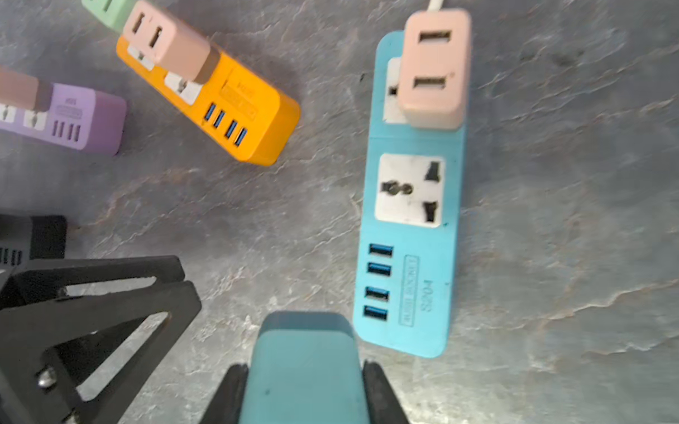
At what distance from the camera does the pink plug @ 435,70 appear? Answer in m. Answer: 0.153 m
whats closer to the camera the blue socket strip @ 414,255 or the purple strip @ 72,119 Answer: The blue socket strip
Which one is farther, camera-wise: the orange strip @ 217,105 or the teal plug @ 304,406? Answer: The orange strip
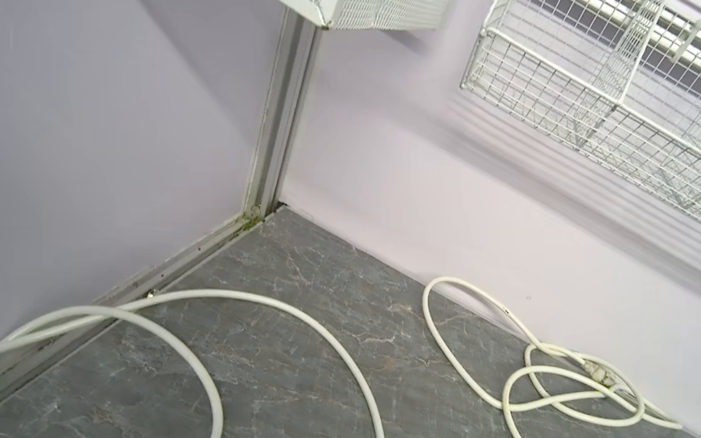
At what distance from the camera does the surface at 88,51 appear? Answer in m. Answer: 0.342 m
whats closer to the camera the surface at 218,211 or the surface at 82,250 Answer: The surface at 82,250
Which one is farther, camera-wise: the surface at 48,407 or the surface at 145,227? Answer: The surface at 145,227
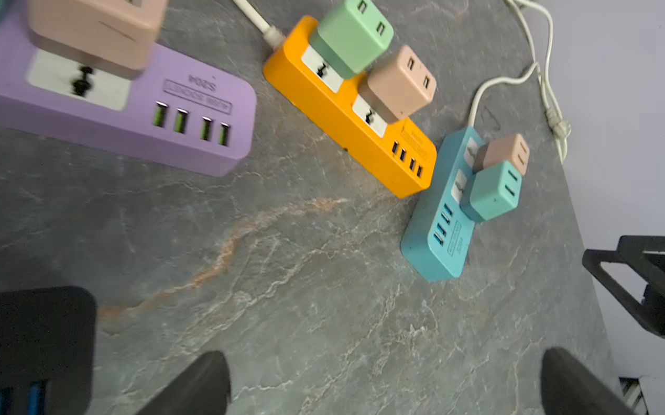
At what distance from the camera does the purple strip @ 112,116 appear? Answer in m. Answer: 0.173 m
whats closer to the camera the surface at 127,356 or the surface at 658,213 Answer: The surface at 127,356
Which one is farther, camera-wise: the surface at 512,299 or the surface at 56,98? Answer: The surface at 512,299
